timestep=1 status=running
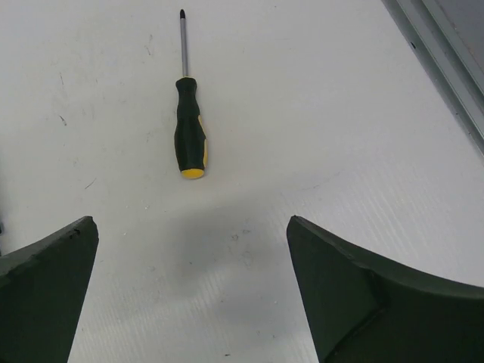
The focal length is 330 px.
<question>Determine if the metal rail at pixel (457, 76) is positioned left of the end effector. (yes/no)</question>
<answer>No.</answer>
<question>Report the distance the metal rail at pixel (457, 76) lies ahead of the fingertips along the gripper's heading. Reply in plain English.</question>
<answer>The approach-axis offset between the TCP and the metal rail at pixel (457, 76) is 13.9 cm.</answer>
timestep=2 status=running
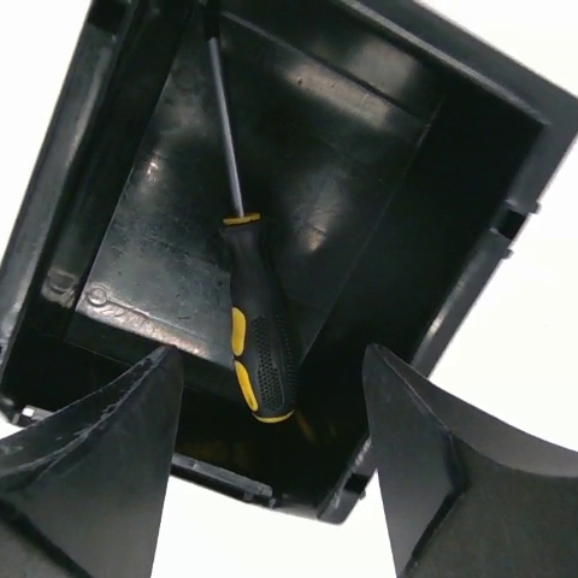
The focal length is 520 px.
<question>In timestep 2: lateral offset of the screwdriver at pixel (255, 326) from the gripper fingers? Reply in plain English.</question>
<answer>The sideways correction needed to align the end effector with the screwdriver at pixel (255, 326) is 0.8 cm to the left.</answer>
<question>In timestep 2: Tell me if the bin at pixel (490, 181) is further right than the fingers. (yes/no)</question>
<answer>Yes.</answer>
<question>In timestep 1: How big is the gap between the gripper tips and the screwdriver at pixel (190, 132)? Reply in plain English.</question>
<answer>Distance from the fingertips to the screwdriver at pixel (190, 132): 11.7 cm.</answer>
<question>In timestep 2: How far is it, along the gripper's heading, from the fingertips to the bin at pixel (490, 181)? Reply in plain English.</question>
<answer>Moving straight along its axis, the tool tip reaches the level of the bin at pixel (490, 181) after 3.8 cm.</answer>
